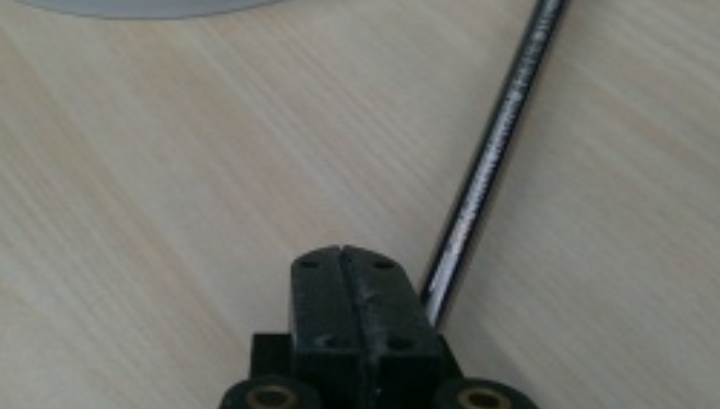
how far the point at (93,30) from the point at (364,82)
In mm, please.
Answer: 68
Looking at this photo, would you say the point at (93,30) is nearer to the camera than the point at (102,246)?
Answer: no
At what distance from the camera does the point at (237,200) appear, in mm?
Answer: 131
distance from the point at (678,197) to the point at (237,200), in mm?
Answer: 88
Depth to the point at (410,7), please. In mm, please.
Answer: 150
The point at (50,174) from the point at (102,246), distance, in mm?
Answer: 23
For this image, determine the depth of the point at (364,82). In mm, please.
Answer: 143
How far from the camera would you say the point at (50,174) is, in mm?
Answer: 134
